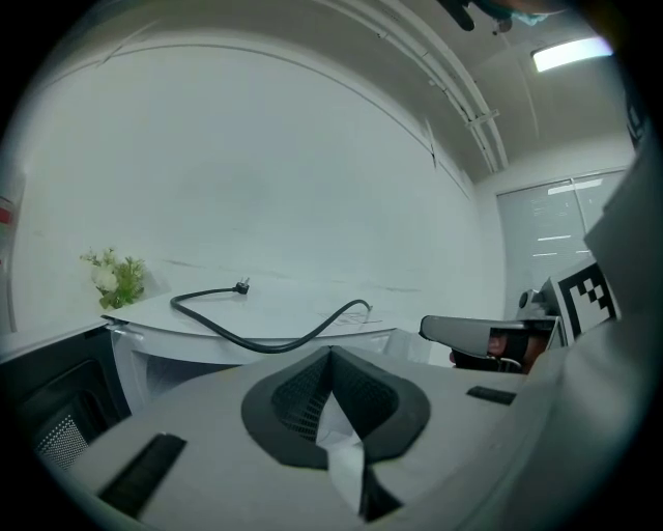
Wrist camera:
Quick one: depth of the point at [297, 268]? 480 millimeters
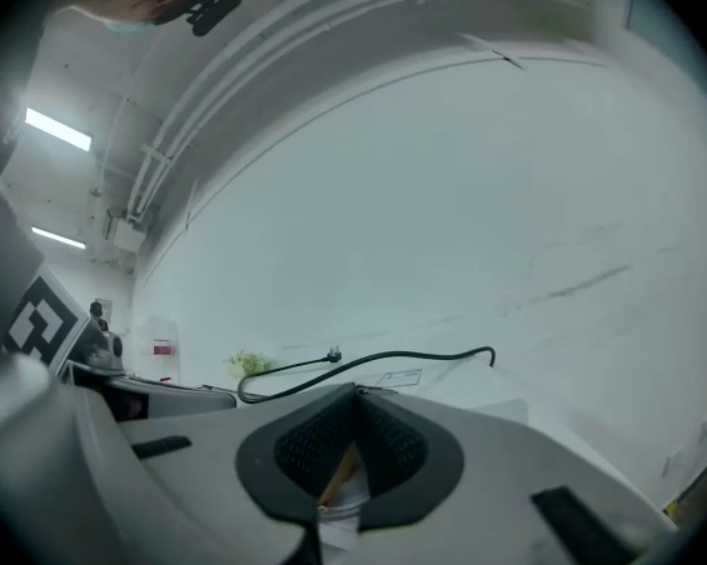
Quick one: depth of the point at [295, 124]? 1009 millimeters
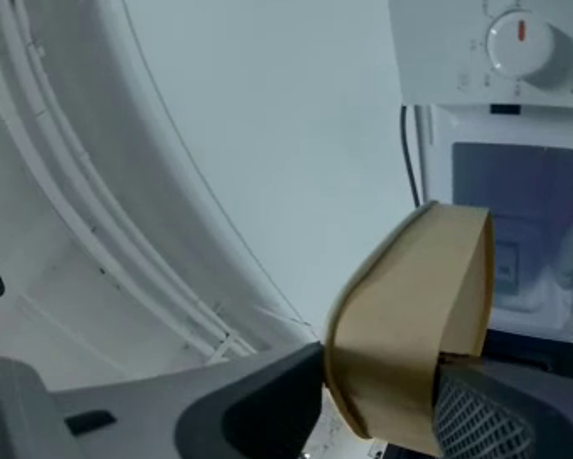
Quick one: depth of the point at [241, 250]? 1831 millimeters
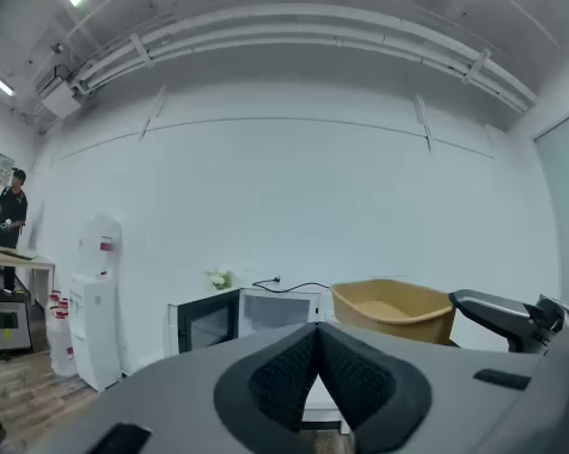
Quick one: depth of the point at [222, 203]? 1287 millimeters
